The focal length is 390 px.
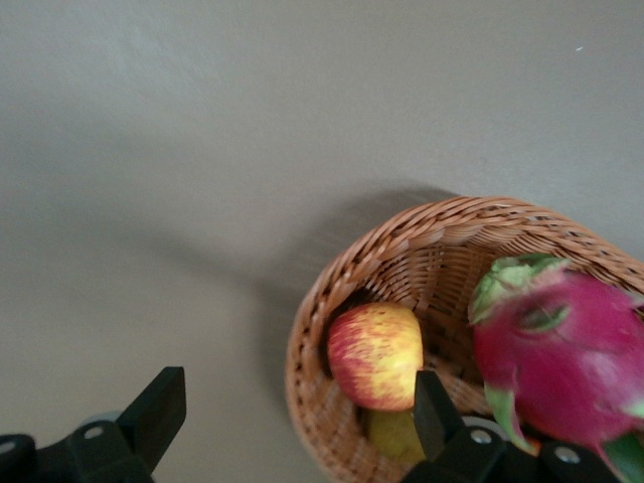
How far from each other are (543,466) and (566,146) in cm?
27.3

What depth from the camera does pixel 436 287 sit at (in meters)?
0.30

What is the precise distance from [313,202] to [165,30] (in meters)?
0.16

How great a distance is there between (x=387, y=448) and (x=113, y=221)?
0.27 meters

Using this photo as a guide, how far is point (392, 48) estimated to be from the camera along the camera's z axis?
0.925ft

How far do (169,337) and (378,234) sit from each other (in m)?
0.20

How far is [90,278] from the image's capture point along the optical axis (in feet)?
1.02

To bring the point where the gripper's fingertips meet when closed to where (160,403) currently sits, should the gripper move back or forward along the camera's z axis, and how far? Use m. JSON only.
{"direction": "back", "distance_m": 0.037}

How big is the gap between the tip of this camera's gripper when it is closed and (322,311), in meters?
0.09

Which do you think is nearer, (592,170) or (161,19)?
(161,19)

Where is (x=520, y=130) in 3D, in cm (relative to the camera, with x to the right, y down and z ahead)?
(14.8, -8.8, 29.4)

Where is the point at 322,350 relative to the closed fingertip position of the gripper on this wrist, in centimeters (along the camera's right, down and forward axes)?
(0.9, 0.9, 10.1)

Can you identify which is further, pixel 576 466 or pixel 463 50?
pixel 463 50

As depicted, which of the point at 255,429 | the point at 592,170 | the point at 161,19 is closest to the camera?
the point at 161,19

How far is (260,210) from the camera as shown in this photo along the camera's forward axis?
30.2 centimetres

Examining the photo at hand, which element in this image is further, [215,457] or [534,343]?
[215,457]

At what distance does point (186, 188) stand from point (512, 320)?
0.24 m

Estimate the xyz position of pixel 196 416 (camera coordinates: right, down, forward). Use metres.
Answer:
(-0.111, 0.147, 0.334)

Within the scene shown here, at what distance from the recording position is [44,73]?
0.28 m

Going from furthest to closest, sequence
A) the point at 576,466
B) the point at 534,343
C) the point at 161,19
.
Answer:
the point at 161,19
the point at 534,343
the point at 576,466

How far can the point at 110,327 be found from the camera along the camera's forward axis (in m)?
0.32

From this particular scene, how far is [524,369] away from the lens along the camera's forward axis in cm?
22.6

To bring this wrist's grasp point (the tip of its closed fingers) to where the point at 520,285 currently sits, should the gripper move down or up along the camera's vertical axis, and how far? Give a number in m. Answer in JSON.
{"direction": "up", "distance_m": 0.038}

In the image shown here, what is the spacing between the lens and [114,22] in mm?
276

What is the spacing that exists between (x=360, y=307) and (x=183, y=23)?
23.6 cm

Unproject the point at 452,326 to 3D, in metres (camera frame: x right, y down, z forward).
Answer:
(0.099, 0.063, 0.302)

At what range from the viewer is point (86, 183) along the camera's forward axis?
29.6cm
